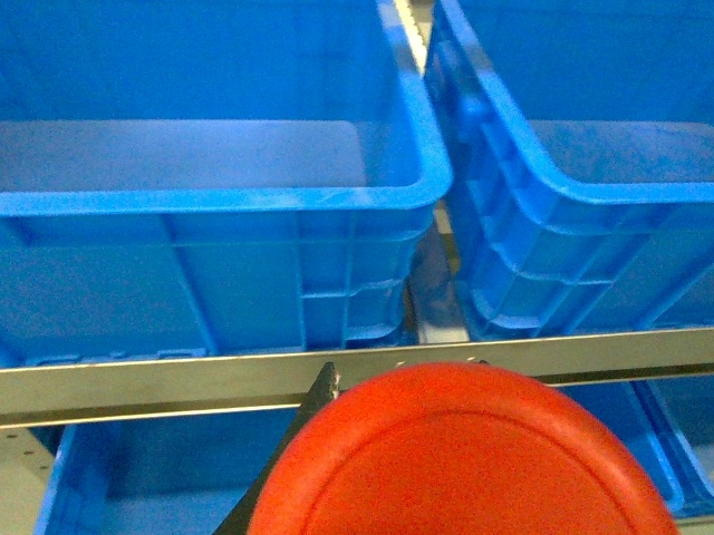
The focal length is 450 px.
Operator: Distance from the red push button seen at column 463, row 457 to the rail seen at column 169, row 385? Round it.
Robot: 30 centimetres
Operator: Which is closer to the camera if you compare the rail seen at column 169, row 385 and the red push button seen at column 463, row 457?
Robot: The red push button
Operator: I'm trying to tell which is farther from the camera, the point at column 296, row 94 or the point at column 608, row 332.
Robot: The point at column 296, row 94
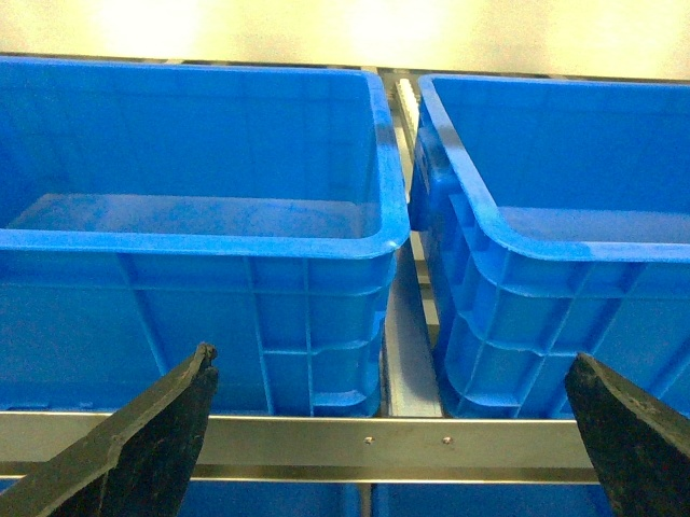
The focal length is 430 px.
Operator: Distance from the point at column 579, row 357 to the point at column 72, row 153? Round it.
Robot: 57 centimetres
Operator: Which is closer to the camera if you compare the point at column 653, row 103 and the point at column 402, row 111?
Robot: The point at column 653, row 103
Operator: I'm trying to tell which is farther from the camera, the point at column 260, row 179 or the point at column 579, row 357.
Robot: The point at column 260, row 179
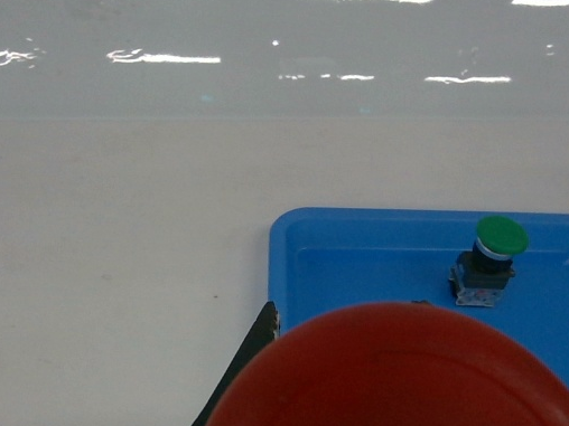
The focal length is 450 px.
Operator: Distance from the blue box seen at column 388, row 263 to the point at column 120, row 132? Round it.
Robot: 35 centimetres
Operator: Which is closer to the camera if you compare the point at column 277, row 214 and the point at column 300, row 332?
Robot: The point at column 300, row 332
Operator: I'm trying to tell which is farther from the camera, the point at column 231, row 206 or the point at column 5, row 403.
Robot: The point at column 231, row 206
